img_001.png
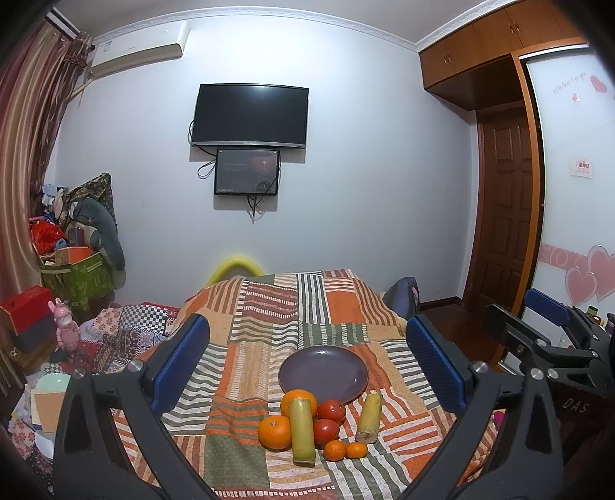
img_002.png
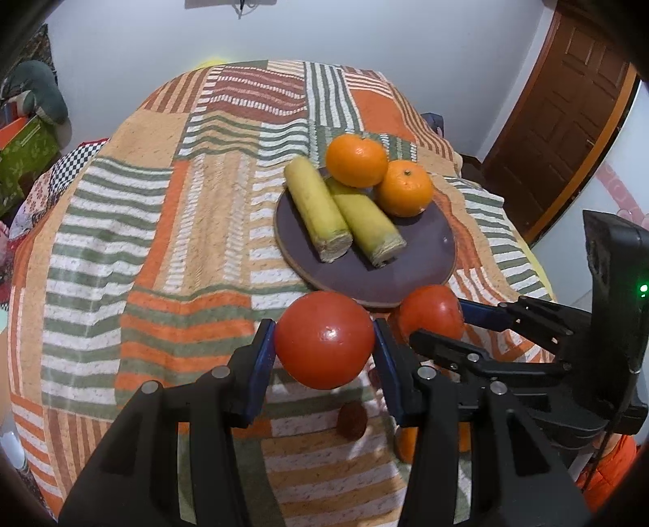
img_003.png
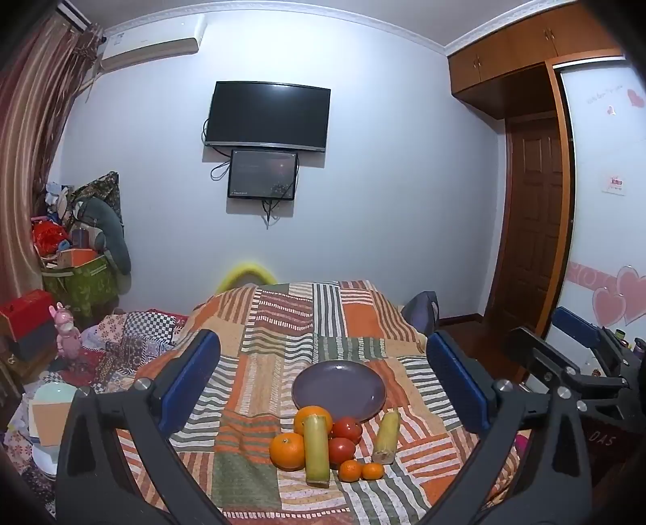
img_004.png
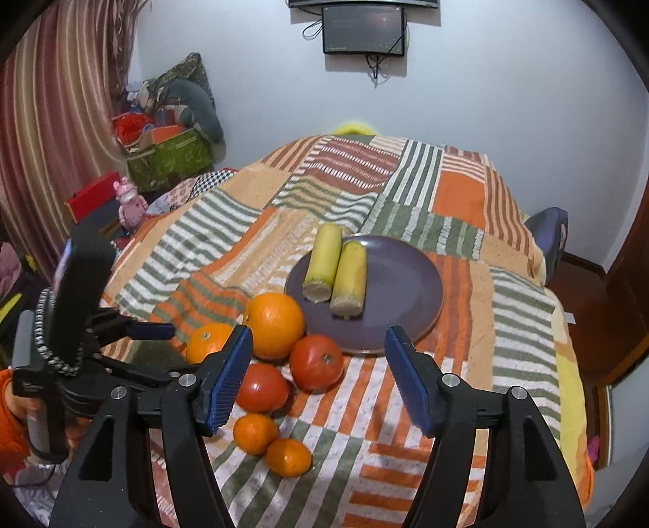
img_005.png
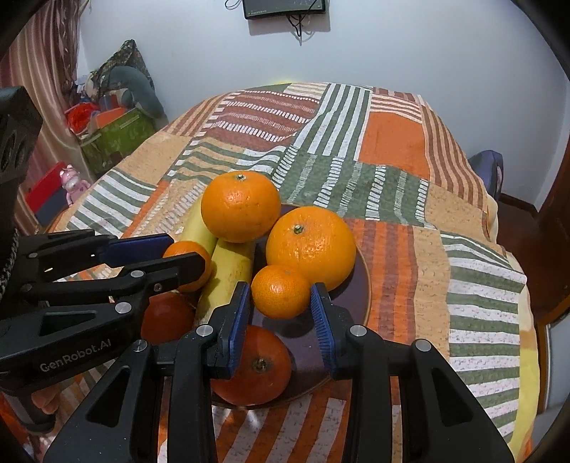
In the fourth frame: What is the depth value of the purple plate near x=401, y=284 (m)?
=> 0.304 metres
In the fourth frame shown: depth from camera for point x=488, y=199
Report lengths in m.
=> 0.453 metres
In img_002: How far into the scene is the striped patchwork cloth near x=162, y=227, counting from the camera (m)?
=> 0.224 metres
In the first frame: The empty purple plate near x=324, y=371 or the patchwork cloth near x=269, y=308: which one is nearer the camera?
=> The empty purple plate
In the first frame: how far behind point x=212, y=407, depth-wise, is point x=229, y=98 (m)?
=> 0.886 metres
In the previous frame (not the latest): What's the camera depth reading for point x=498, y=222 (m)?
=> 0.420 metres
